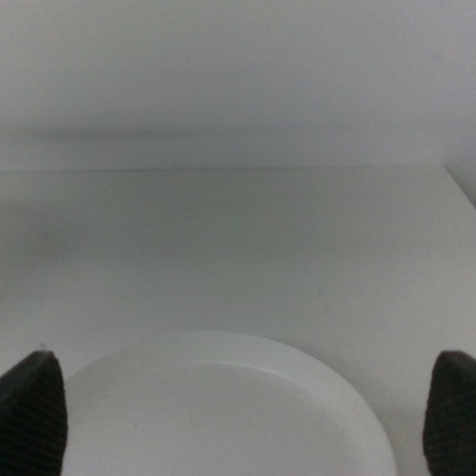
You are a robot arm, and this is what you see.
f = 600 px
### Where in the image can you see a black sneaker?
No black sneaker in view

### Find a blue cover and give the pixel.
Not in view

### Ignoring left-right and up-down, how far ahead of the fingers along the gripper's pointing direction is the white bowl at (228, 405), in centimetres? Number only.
17.8

